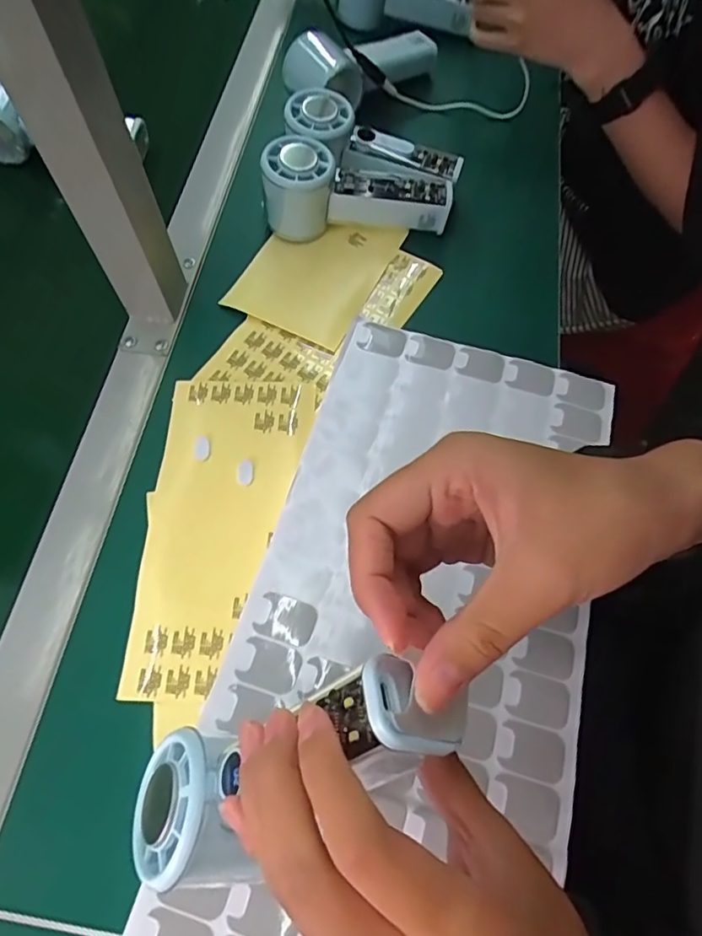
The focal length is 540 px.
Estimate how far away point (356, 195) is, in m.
0.420
